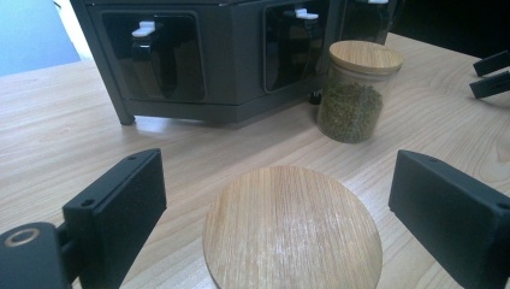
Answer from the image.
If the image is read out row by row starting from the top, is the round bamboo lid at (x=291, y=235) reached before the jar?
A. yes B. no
B. no
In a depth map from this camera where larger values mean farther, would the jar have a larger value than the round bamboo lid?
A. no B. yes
B. yes
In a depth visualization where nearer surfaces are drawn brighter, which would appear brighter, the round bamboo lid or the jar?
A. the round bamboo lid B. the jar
A. the round bamboo lid
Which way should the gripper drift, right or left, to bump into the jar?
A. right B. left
A. right
